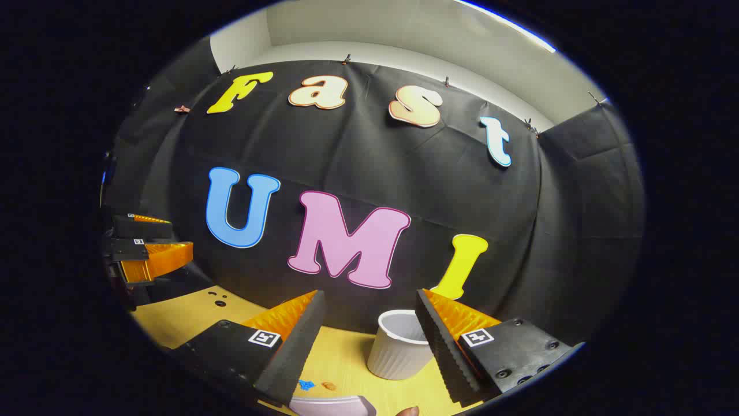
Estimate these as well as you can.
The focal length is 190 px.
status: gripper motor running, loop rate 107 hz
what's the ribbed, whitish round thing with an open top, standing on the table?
a small bin
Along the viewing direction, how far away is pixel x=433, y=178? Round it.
It's roughly 52 cm from the lens.
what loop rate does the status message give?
107 hz
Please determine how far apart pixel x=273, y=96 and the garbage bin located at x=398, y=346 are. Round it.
Best guess: 92 cm.
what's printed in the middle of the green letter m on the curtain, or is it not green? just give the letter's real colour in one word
pink
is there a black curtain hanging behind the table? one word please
yes
